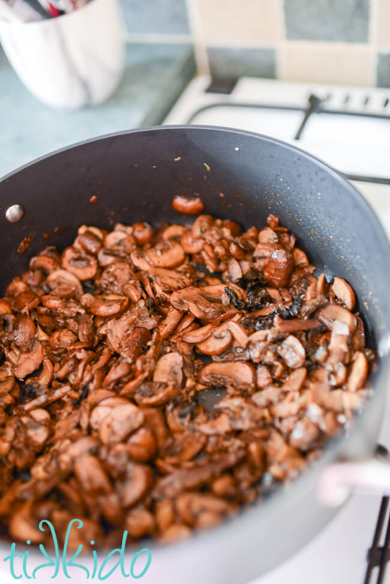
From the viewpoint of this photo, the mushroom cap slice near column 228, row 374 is 51.3cm away.
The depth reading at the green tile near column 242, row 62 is 70.6cm.
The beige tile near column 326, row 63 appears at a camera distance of 67.0cm.
